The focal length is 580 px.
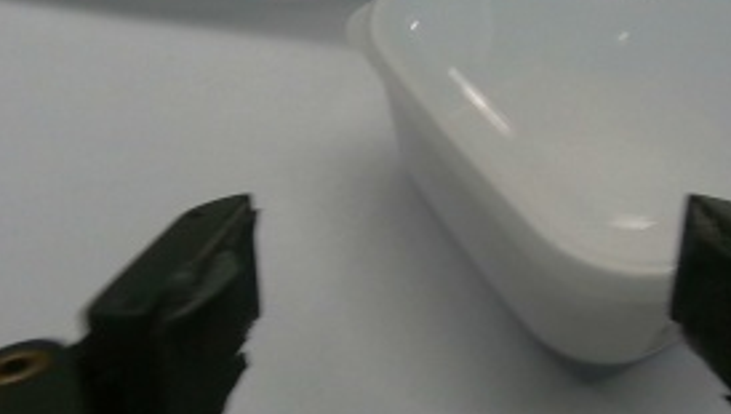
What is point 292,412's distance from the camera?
0.571 ft

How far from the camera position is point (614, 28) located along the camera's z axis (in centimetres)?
15.6

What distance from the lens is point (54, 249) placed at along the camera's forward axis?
0.224 meters

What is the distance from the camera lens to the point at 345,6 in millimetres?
280

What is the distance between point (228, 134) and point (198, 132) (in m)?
0.013

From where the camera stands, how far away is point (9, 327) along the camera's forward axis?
0.209m

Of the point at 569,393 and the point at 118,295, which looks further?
the point at 569,393

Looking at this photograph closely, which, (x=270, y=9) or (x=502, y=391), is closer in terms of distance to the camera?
(x=502, y=391)

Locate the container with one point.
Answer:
(636, 126)

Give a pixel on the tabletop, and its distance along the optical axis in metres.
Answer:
(52, 116), 0.267 metres

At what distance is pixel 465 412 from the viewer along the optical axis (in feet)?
0.539

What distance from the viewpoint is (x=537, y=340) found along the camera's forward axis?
17.2 cm

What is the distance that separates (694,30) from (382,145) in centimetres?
11.5

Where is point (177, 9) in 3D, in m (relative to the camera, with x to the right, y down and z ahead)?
(-0.094, -0.100, 0.299)

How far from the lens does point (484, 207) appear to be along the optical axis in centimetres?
13.2

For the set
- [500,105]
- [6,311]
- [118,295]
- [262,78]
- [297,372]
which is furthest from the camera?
[262,78]

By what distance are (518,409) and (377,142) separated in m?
0.112

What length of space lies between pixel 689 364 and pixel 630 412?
2.3cm

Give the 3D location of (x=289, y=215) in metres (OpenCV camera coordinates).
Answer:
(-0.027, 0.003, 0.215)
